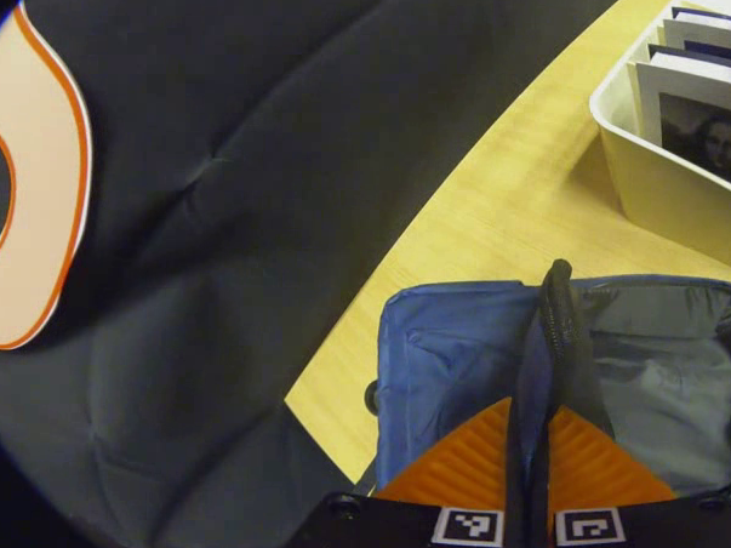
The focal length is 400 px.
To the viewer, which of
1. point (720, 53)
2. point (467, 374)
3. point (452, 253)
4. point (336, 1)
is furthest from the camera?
point (452, 253)

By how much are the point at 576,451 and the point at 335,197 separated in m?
0.365

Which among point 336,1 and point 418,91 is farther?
point 418,91

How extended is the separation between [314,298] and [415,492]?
41.7 cm

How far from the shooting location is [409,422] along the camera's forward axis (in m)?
0.368

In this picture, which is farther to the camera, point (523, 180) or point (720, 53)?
point (523, 180)

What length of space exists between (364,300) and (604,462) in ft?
1.535

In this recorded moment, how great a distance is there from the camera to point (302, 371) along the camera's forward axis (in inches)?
23.09

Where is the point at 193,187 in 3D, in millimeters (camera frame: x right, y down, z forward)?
(-153, -75, 302)

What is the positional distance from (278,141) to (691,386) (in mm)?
444

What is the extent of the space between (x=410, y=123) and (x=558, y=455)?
40.0 centimetres

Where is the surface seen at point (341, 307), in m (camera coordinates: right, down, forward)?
(-0.036, 0.052, 0.547)

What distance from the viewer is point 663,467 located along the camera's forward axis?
0.729 ft

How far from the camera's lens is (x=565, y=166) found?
0.414 metres

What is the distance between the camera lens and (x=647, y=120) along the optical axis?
0.232m

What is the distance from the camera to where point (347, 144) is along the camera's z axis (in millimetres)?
372

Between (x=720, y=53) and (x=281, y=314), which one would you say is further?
(x=281, y=314)

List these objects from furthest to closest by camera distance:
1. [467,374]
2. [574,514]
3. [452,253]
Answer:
1. [452,253]
2. [467,374]
3. [574,514]

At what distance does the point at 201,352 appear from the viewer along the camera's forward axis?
41.5 centimetres

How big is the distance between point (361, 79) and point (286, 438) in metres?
0.590

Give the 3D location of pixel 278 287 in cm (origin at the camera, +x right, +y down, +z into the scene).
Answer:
(-10.2, 1.9, 44.2)

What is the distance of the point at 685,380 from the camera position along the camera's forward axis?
24.2cm

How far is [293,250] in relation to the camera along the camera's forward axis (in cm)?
42.1
